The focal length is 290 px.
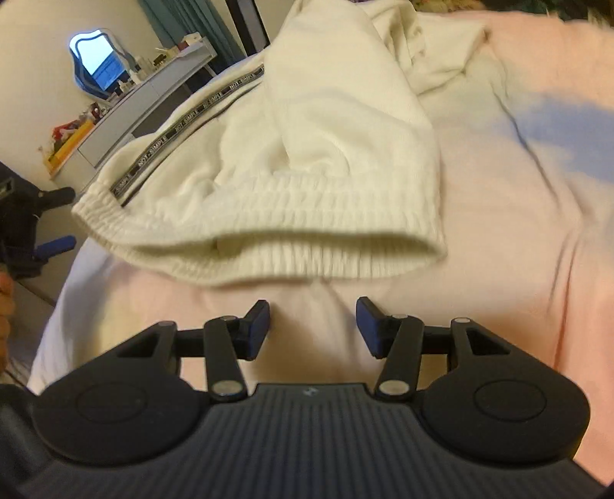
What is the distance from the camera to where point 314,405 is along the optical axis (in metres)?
0.054

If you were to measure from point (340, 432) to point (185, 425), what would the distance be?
30 millimetres

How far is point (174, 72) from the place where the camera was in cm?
125.5

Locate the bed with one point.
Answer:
[518, 230]

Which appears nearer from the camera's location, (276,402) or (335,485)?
(335,485)

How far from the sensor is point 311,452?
41 mm

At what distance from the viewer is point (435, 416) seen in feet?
0.150

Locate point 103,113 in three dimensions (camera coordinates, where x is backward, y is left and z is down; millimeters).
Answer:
(-1161, 1177, -724)

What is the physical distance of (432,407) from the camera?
0.048m

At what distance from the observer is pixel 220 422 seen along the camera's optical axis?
0.047 metres

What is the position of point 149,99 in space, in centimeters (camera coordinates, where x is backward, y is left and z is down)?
(-114.7, 83.2, -72.1)

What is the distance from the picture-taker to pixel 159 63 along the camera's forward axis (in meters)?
1.418

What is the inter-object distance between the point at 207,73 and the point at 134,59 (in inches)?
22.85

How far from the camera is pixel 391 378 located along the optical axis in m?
0.061

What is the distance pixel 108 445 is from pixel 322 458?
0.041 metres

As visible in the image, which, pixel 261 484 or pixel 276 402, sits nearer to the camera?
pixel 261 484

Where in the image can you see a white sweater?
(307, 127)

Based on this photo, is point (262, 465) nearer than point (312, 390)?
Yes
